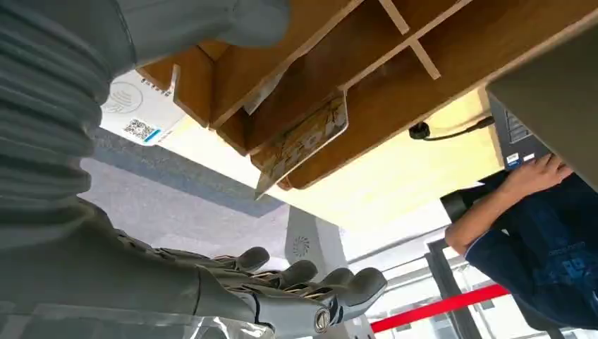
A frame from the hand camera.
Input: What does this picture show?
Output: A tilted view of a grey robotic hand near a brown compartmented wooden organiser on a pale yellow surface, with a person's arm at the right and bright windows behind.
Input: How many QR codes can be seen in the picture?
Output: One
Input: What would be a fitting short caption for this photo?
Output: Robot hand beside a wooden organiser
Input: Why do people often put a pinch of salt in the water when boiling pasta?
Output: It seasons the pasta as it cooks.
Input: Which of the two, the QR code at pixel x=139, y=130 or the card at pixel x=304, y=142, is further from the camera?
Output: The QR code
